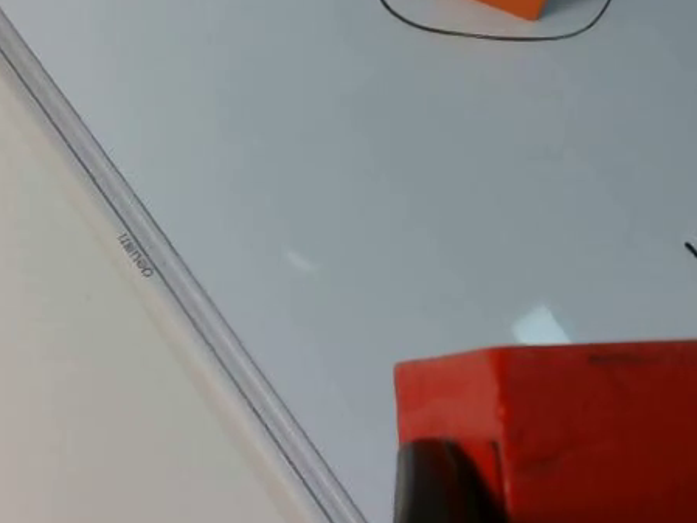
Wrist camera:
lens-to-spot at pixel column 492, row 78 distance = 42.0 cm
3D dist the spot at pixel column 81, row 190 to the spot at pixel column 106, row 42 = 7.1 cm
range to the spot at pixel column 199, row 455 = 36.1 cm
measured depth of the spot at pixel column 128, row 290 = 38.2 cm
distance camera to the spot at pixel column 81, row 190 = 39.6 cm
